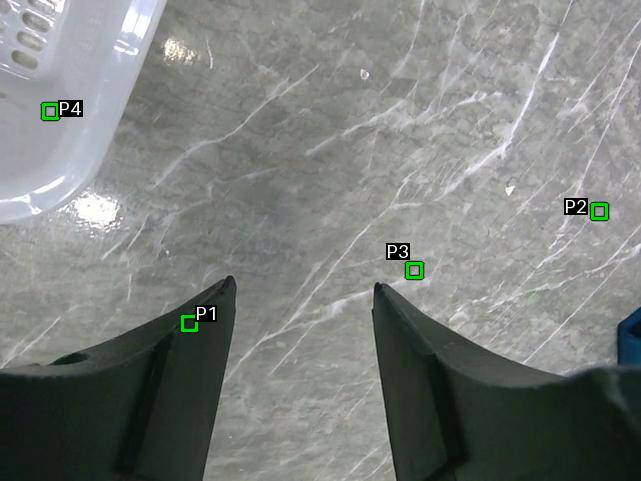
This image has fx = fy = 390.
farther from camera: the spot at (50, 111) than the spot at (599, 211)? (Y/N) N
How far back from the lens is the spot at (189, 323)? roughly 10.0 cm
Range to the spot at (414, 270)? roughly 34.5 cm
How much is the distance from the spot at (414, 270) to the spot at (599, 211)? roughly 22.6 cm
